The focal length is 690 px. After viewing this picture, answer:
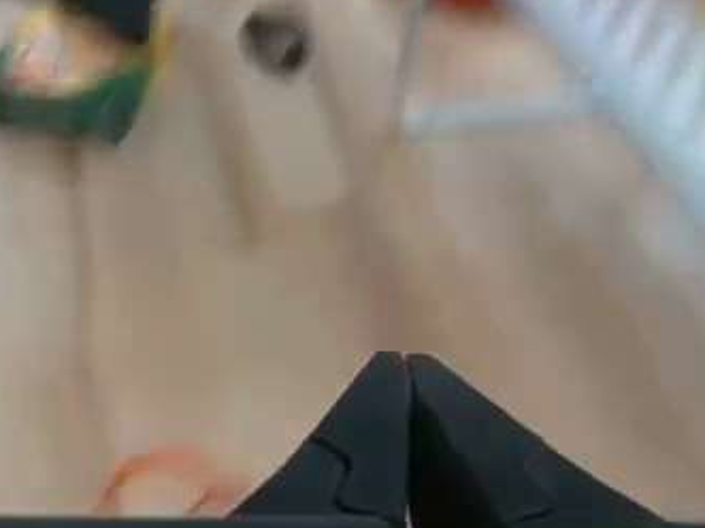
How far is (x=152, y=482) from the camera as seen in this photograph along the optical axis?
0.252 m

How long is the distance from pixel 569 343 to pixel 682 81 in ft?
0.454

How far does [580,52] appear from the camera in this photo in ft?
0.715

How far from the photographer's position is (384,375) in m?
0.095

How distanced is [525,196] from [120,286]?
0.215 meters

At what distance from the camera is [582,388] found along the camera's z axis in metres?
0.299

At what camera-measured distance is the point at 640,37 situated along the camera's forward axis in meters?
0.226

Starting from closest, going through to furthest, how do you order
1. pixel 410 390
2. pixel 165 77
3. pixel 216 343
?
pixel 410 390 → pixel 216 343 → pixel 165 77

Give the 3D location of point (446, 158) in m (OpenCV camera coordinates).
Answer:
(0.053, -0.059, 0.390)

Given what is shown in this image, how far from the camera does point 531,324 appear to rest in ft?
1.048

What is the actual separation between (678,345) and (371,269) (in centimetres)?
14.7

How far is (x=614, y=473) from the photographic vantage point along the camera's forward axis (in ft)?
0.899

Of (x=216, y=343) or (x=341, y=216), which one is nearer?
(x=216, y=343)

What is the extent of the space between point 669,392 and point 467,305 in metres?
0.096

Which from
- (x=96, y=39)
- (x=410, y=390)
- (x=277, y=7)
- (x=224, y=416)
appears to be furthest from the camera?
(x=277, y=7)

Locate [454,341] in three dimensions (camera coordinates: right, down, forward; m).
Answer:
(0.046, 0.035, 0.308)

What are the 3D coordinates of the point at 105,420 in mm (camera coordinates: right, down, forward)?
(-96, 61, 266)

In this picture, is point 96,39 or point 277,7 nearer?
point 96,39

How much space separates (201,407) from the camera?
0.274m

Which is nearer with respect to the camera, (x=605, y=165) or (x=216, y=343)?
(x=216, y=343)

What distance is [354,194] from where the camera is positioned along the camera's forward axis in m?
0.362

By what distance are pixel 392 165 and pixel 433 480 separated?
1.027ft

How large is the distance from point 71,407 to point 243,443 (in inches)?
2.73
